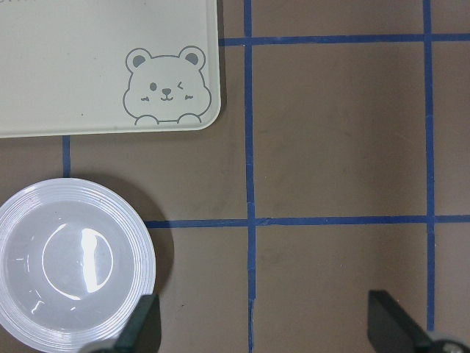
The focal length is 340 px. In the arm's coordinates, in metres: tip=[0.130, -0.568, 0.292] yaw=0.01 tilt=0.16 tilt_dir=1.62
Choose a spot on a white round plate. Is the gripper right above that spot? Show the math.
White round plate: pixel (77, 255)
Spot straight below the gripper: (248, 230)
Offset right in the picture ≈ -0.226 m
Offset up in the picture ≈ -0.026 m
Picture right, in the arm's axes = (cos(yaw), sin(yaw)) = (cos(0.01), sin(0.01)) = (1.000, 0.010)
Picture up, in the arm's axes = (-sin(yaw), cos(yaw)) = (-0.010, 1.000)
Move = offset right × picture right + offset up × picture up = -0.226 × (1.000, 0.010) + (-0.026) × (-0.010, 1.000) = (-0.226, -0.028) m
Goal = tip + move = (0.130, -0.568) + (-0.226, -0.028) = (-0.096, -0.596) m
Distance to move = √((-0.226)² + (-0.028)²) = 0.228 m
Lined up (within 0.02 m)? 0.228 ≥ 0.02, so no
